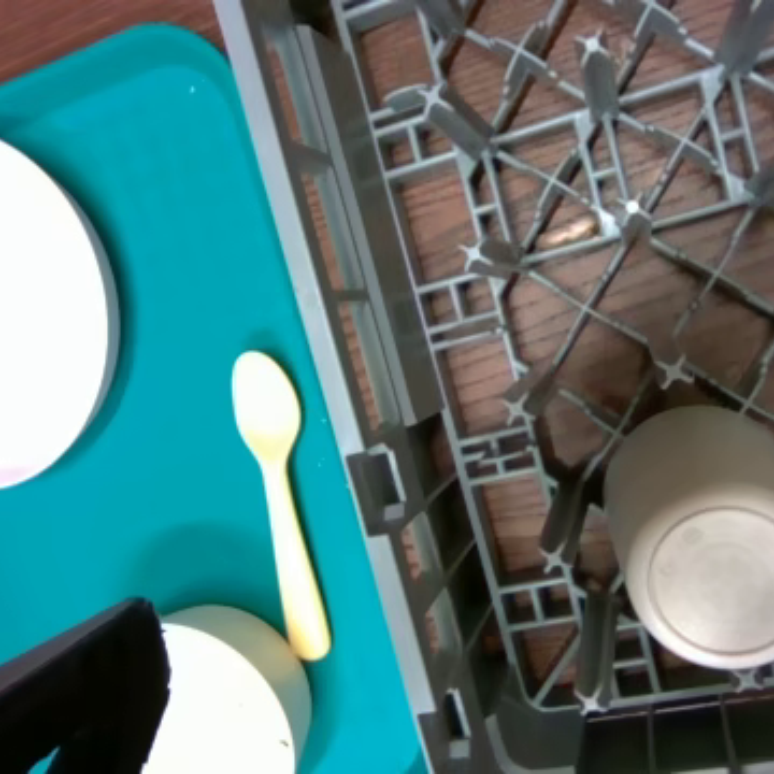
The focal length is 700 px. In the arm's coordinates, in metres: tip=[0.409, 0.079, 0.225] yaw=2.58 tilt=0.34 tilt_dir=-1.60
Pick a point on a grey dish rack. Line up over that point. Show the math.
Grey dish rack: pixel (721, 727)
Where the gripper would land: (582, 394)
Offset right in the image ≈ 0.062 m
Offset up in the image ≈ -0.132 m
Image right, in the arm's axes = (cos(yaw), sin(yaw)) = (cos(2.58), sin(2.58)) = (-0.846, 0.533)
Image up, in the arm's axes = (-sin(yaw), cos(yaw)) = (-0.533, -0.846)
Move = offset right × image right + offset up × image up = 0.062 × (-0.846, 0.533) + (-0.132) × (-0.533, -0.846) = (0.018, 0.145) m
Target = tip + move = (0.409, 0.079) + (0.018, 0.145) = (0.427, 0.224) m
Distance to move = √(0.018² + 0.145²) = 0.146 m
Lined up before moving (within 0.02 m)? 0.146 ≥ 0.02, so no
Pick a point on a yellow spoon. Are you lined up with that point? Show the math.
Yellow spoon: pixel (267, 409)
Where the gripper would land: (582, 394)
Offset right in the image ≈ -0.152 m
Offset up in the image ≈ -0.013 m
Image right, in the arm's axes = (cos(yaw), sin(yaw)) = (cos(2.58), sin(2.58)) = (-0.846, 0.533)
Image up, in the arm's axes = (-sin(yaw), cos(yaw)) = (-0.533, -0.846)
Move = offset right × image right + offset up × image up = -0.152 × (-0.846, 0.533) + (-0.013) × (-0.533, -0.846) = (0.136, -0.070) m
Target = tip + move = (0.409, 0.079) + (0.136, -0.070) = (0.545, 0.009) m
Distance to move = √(0.136² + (-0.070)²) = 0.153 m
Lined up (within 0.02 m)? 0.153 ≥ 0.02, so no
